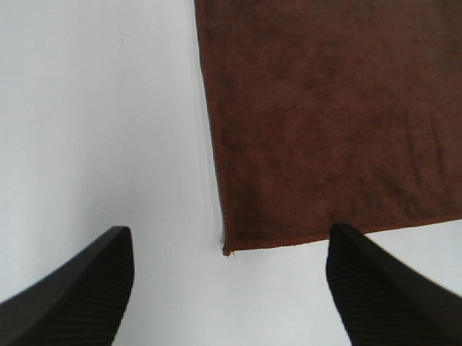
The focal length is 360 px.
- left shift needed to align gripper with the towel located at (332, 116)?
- nope
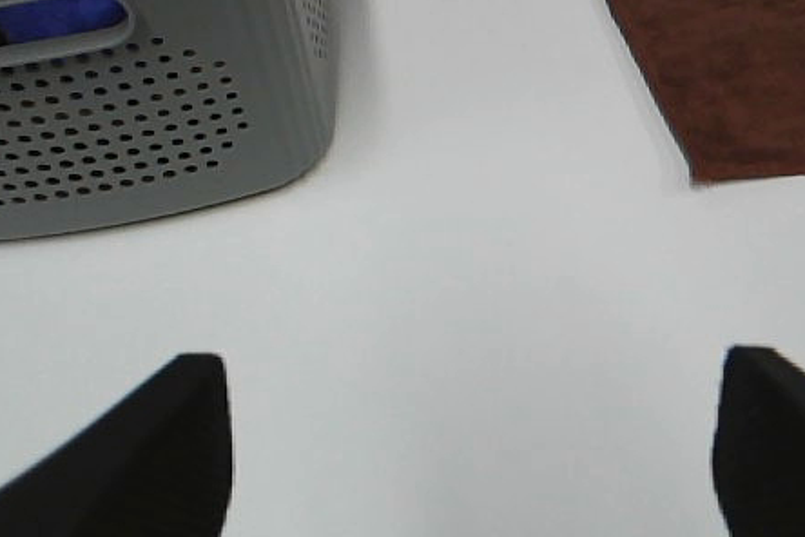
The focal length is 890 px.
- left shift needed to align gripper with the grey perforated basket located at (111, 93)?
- yep
